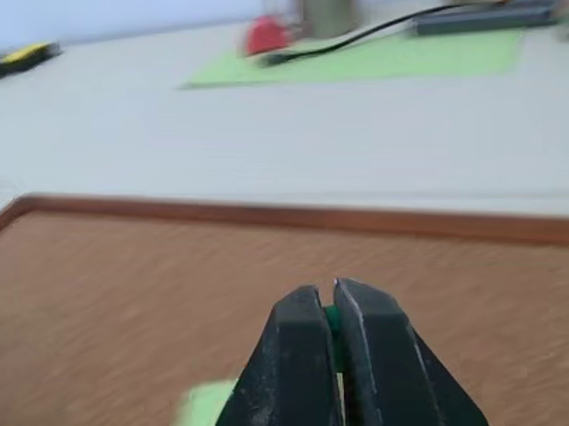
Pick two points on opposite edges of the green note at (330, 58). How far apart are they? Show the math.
Real size: about 28.2 cm
Edge pixels: (210, 64), (518, 50)
Size in pixels = sqrt((518 - 210)^2 + (64 - 50)^2) = 308 px
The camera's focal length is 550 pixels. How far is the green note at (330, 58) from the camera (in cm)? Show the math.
Depth = focal length * real size / size in pixels = 550 * 28.2 / 308 = 50.4 cm
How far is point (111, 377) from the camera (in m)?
0.216
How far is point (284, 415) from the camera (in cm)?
6.3
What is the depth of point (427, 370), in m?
0.071
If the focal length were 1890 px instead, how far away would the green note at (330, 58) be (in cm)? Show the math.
Depth = focal length * real size / size in pixels = 1890 * 28.2 / 308 = 173.0 cm
